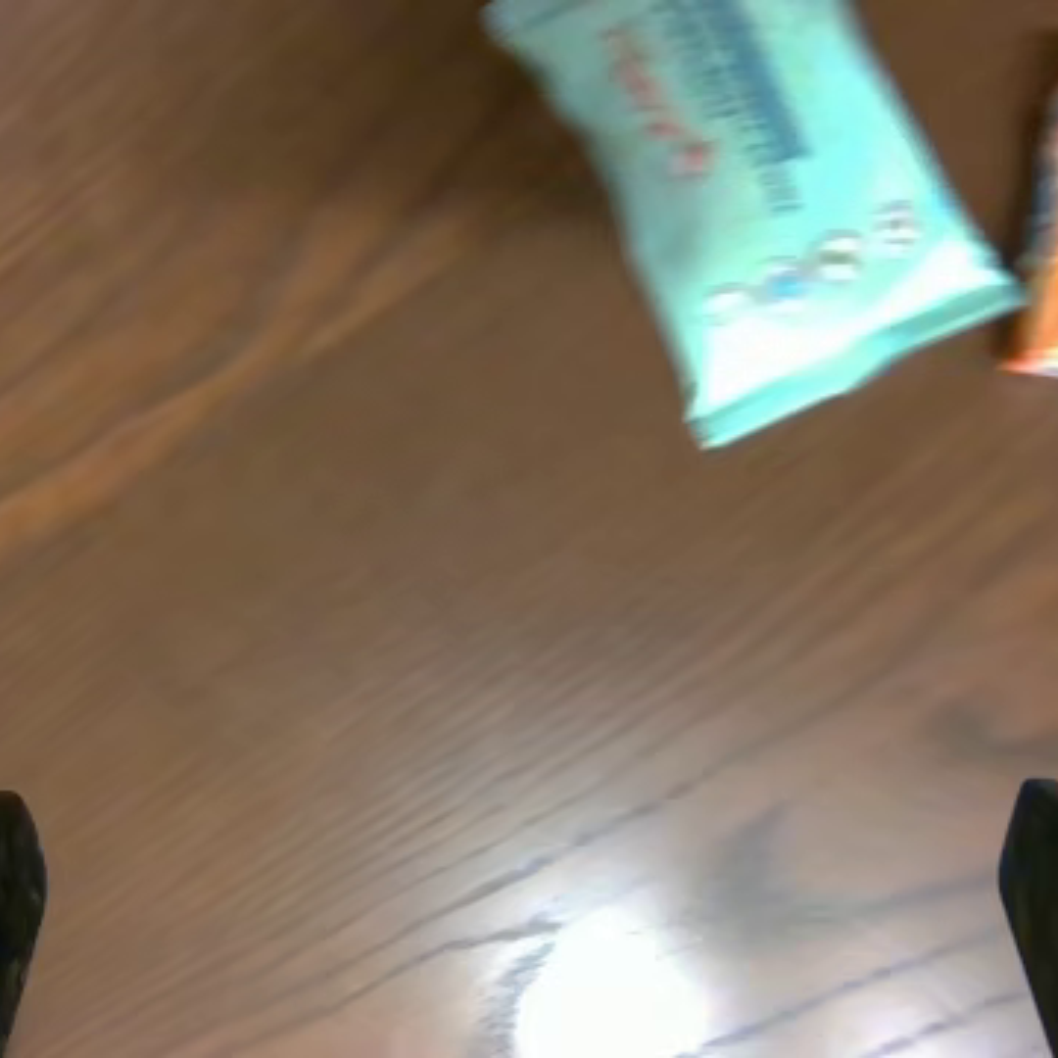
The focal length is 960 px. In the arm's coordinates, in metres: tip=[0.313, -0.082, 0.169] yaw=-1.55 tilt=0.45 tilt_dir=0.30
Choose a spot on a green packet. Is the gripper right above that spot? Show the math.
Green packet: pixel (818, 265)
Going straight down, the gripper lands at: (590, 649)
Error right in the picture ≈ 0.058 m
Error up in the picture ≈ 0.100 m
Picture right, in the arm's axes = (cos(yaw), sin(yaw)) = (cos(-1.55), sin(-1.55)) = (0.021, -1.000)
Picture up, in the arm's axes = (-sin(yaw), cos(yaw)) = (1.000, 0.021)
Move = error right × picture right + error up × picture up = 0.058 × (0.021, -1.000) + 0.100 × (1.000, 0.021) = (0.101, -0.056) m
Target = tip + move = (0.313, -0.082) + (0.101, -0.056) = (0.414, -0.138) m
Distance to move = √(0.101² + (-0.056)²) = 0.115 m
Lined up (within 0.02 m)? 0.115 ≥ 0.02, so no
